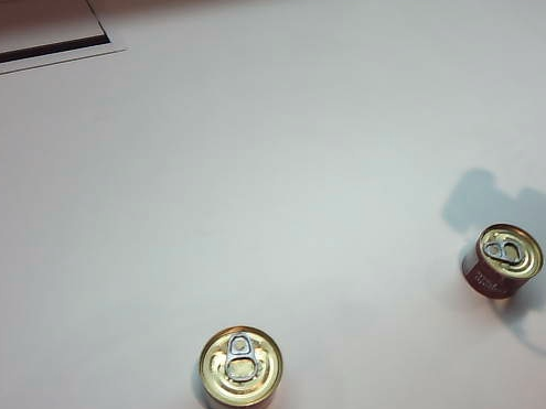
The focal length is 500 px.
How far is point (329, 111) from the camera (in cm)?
52.0
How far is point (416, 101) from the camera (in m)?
0.553
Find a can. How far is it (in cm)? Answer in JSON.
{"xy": [239, 365], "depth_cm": 29.3}
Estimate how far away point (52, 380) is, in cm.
33.6
